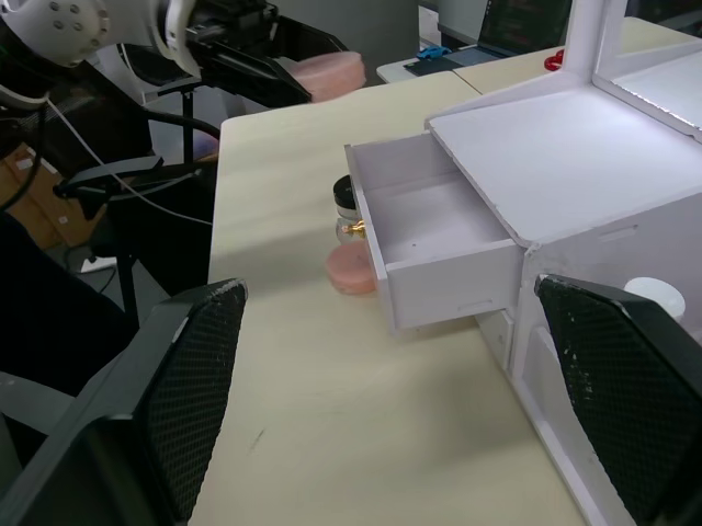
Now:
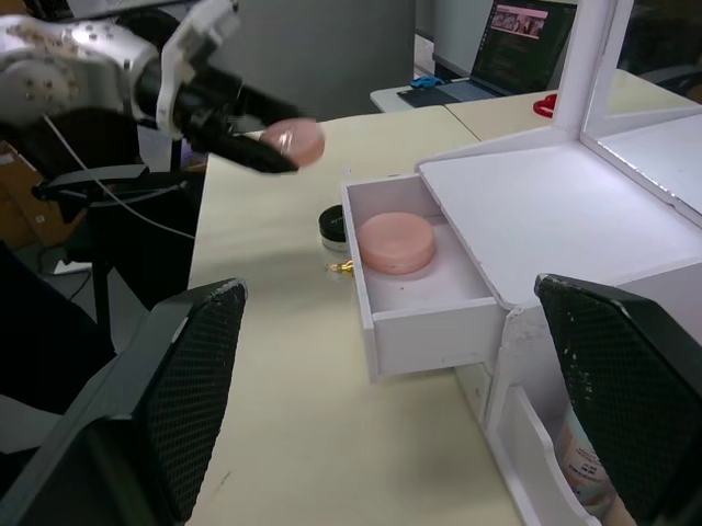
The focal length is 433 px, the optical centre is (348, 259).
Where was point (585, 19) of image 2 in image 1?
out of view
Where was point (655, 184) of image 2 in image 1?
[674, 116]
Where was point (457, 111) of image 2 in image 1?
[465, 74]
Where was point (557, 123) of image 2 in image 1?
[568, 67]
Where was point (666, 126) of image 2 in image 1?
[684, 59]
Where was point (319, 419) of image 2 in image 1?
[345, 378]
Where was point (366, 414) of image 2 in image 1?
[391, 371]
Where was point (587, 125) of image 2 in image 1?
[599, 66]
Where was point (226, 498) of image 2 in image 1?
[260, 455]
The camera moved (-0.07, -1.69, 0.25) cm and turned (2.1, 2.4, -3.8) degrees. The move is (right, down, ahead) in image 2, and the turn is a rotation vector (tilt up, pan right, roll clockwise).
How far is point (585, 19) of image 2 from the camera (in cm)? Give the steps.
Same point in image 1: out of view, so can't triangulate
Depth ≈ 28.0 cm
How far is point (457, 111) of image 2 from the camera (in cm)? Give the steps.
Same point in image 1: (465, 74)
Lens distortion: small
With the camera's turn undone = (465, 74) rotated by (-2.1, -2.4, 3.8) degrees = (455, 102)
Shift in y = 102 - 111 = -9 px, too small to triangulate
Depth ≈ 73.1 cm
